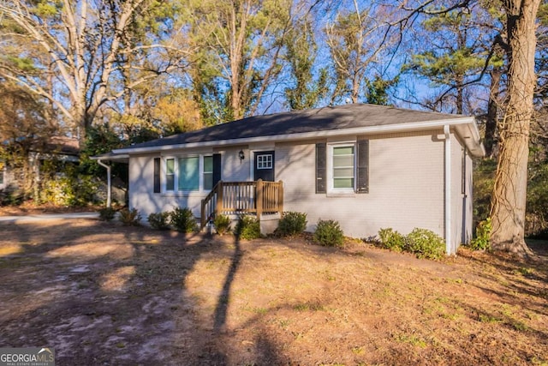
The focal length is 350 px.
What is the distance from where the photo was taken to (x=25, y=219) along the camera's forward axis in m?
12.5

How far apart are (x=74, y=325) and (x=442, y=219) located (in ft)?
24.5

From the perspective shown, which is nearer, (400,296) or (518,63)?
(400,296)

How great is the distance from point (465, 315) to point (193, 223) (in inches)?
306

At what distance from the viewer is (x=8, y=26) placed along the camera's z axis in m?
17.8

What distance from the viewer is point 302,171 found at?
10.1 metres

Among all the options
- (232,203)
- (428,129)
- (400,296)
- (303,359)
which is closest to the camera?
(303,359)

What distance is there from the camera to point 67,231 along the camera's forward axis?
10258 mm

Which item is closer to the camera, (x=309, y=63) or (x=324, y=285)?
(x=324, y=285)

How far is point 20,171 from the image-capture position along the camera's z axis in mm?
16703

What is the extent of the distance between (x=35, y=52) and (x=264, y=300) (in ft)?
72.2

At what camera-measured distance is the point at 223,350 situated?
318 cm

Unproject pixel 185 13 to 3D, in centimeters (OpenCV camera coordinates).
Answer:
(-565, -1081, 2234)

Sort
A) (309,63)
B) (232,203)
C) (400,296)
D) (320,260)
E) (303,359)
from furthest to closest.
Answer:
(309,63)
(232,203)
(320,260)
(400,296)
(303,359)

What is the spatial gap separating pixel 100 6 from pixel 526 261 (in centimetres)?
2122

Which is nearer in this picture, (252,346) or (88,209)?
(252,346)

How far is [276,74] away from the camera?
2545 cm

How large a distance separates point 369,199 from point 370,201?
2.7 inches

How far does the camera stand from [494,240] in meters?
9.06

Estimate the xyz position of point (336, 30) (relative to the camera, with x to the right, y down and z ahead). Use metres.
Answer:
(3.27, -7.91, 18.19)

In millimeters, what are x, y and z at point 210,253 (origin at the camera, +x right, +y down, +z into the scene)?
(-1344, 1479, 7383)

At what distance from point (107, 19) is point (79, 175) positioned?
8.38m

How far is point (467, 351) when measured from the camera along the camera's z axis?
326 centimetres
